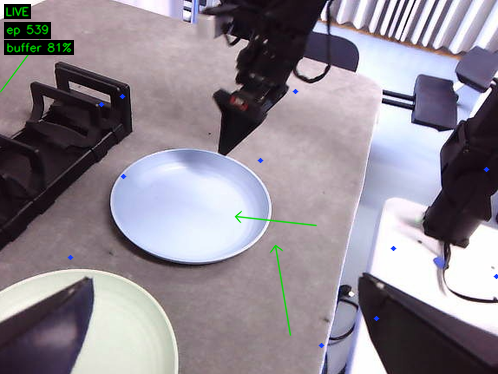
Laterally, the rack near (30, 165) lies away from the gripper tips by 22.9 centimeters to the left.
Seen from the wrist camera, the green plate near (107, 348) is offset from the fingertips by 11.4 centimeters to the left.
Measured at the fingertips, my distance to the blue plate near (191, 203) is 40.1 centimeters.
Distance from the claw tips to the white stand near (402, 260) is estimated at 43.3 centimeters.
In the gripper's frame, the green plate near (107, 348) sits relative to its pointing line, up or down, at 18.3 centimeters down.
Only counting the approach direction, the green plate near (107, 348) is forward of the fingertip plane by 19.9 centimeters.
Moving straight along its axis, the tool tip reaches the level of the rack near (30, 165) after 34.4 centimeters.
